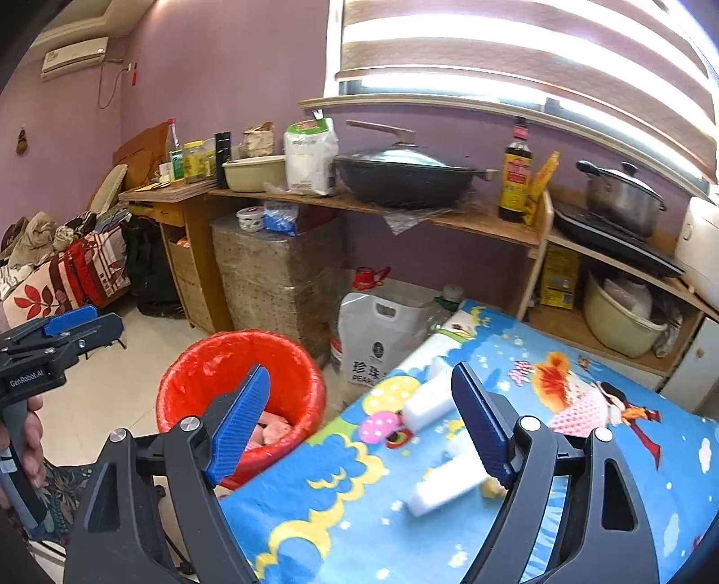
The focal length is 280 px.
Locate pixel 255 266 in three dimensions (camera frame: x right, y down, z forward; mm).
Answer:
(-335, -97, 825)

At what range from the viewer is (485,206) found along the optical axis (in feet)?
1.94

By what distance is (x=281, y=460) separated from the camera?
27.3 cm

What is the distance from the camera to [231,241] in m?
0.83

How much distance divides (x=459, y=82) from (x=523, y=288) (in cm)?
65.8

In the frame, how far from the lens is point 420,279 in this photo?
36.68 inches

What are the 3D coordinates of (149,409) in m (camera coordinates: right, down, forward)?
(-0.853, 0.455, 0.807)

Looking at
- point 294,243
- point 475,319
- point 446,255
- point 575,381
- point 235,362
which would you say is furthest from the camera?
point 446,255

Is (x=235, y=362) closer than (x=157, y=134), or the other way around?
(x=235, y=362)

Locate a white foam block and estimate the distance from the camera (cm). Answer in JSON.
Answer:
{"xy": [449, 481], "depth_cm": 20.8}

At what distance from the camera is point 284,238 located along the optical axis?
740mm

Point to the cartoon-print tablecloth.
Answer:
[635,473]

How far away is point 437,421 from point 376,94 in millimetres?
843

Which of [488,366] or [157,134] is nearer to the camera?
[488,366]

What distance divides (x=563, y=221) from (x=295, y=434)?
550 mm

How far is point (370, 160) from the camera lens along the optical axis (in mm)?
487

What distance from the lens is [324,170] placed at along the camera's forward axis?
0.62 m

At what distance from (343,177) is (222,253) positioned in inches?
21.77

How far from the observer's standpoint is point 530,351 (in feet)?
1.41
